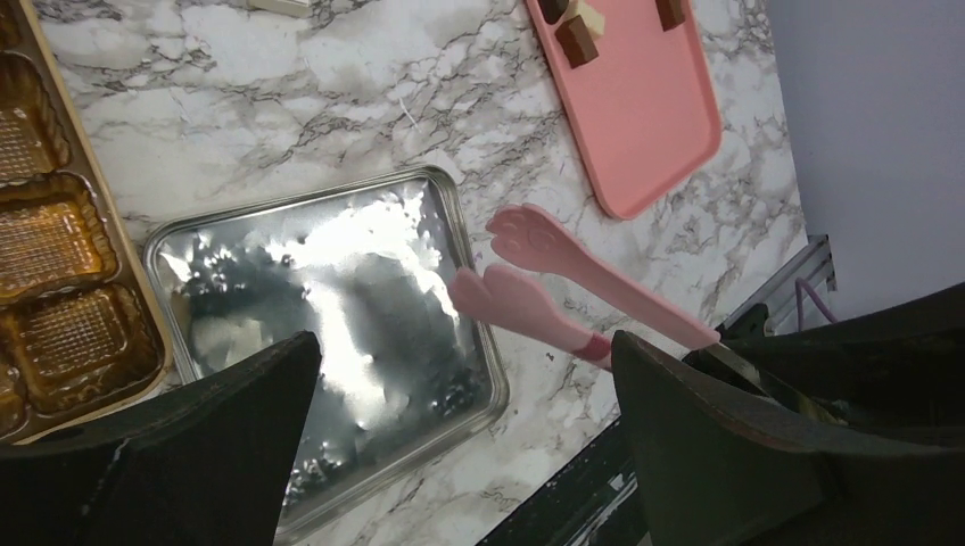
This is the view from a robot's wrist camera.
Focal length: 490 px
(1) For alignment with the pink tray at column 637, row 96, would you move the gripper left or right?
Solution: Going by the photo, right.
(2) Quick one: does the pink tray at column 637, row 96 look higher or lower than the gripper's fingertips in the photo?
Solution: In the photo, the pink tray at column 637, row 96 appears higher than the gripper's fingertips.
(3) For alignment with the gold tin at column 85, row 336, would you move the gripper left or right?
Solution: Going by the photo, left.
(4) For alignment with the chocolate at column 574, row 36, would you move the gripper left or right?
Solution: Going by the photo, right.
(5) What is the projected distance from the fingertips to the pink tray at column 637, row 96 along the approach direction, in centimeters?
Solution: 35.0 cm or so.
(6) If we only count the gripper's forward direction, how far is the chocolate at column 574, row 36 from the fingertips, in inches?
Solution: 12.6 in from the fingertips.
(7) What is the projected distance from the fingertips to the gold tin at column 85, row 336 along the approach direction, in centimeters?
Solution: Roughly 4.2 cm.
